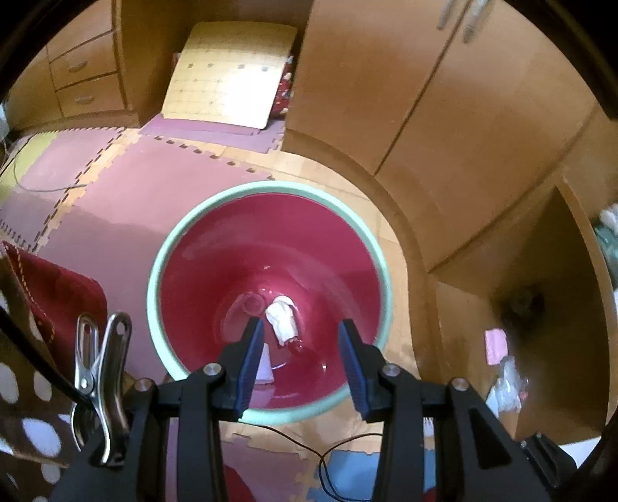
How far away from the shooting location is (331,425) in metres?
0.377

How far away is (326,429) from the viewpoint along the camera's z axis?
0.372m

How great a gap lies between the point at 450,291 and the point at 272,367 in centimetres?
38.7

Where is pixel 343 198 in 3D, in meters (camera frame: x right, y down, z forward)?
(0.124, -0.182, 0.634)

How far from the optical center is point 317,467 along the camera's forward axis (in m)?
0.330

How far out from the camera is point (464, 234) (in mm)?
335

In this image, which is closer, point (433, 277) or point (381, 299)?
point (381, 299)

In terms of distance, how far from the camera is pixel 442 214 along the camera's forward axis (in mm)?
389

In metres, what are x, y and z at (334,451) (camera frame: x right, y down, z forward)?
(0.069, 0.363, 0.351)

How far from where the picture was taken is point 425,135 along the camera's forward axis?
1.207 feet

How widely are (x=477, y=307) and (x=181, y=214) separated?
71.5 centimetres

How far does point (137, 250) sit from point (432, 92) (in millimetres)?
689

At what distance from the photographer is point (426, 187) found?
0.416m

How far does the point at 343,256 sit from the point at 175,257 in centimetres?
19.4

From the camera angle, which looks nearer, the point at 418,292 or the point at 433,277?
the point at 433,277

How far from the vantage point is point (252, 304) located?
1.424 ft

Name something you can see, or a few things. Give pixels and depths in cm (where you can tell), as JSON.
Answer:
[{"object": "pink slip", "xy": [496, 346]}, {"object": "crumpled white paper", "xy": [284, 319], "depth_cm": 41.0}, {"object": "smaller white scrap", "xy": [267, 365], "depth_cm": 36.1}]

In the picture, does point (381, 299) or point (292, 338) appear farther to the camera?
point (292, 338)
